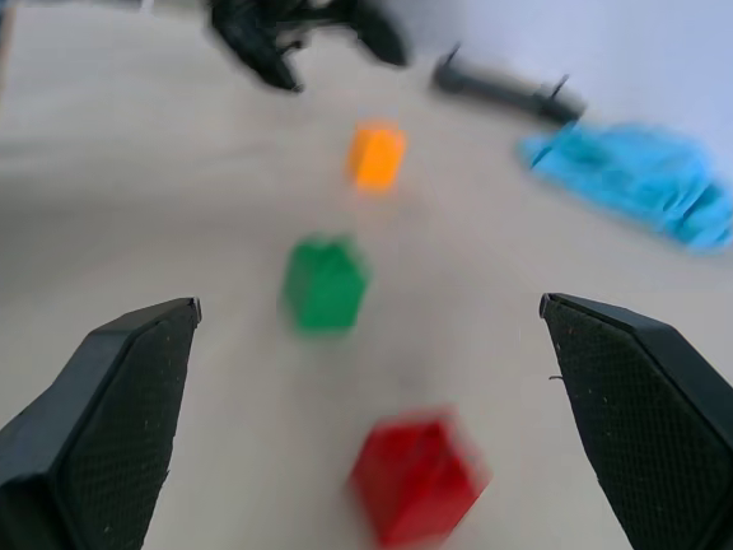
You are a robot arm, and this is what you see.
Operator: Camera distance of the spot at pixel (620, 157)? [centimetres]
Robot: 50.7 centimeters
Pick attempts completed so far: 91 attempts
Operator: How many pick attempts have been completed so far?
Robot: So far, 91 pick attempts have been completed.
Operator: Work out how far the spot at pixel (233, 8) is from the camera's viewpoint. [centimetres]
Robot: 27.2 centimeters
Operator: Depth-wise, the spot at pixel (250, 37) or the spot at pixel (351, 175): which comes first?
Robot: the spot at pixel (250, 37)
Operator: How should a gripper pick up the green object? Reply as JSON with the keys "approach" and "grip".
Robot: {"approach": "centre the open jaws over it and move in slowly", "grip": "close gently on two opposite sides"}
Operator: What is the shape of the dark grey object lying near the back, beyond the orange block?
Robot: It is long and narrow, like a bar, with short thin bits sticking up near its ends.
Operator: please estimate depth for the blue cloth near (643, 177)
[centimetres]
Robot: 49.4 centimeters
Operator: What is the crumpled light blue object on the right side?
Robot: A piece of cloth
